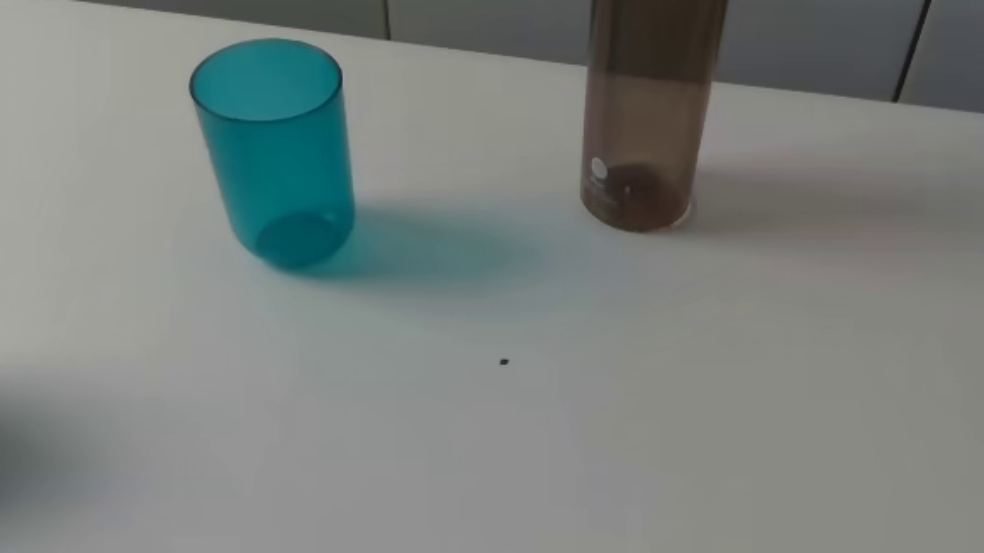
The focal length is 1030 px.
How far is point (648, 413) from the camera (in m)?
0.486
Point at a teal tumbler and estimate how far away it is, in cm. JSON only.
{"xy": [267, 94], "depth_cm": 54.6}
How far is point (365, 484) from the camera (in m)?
0.452
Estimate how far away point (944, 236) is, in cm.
58.4
